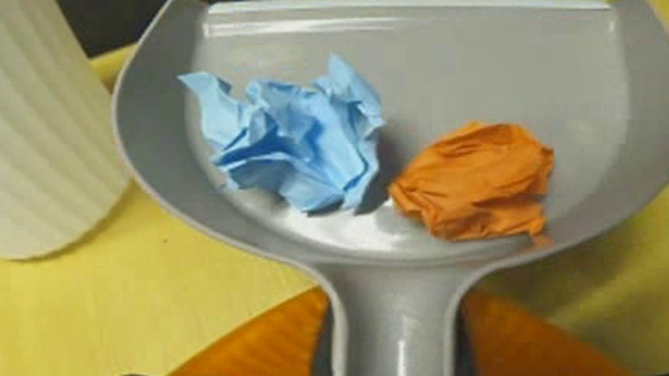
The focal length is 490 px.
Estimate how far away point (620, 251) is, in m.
0.222
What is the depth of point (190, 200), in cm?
14.6
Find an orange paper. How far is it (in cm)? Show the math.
Location: (472, 186)
Endpoints: (393, 181), (547, 181)
Span in pixels = 547 - 393 = 154 px
Actual span ≈ 5.2 cm
Distance = focal length × actual span / span in pixels = 490 × 5.2 / 154 = 16.5 cm
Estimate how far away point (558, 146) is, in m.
0.174
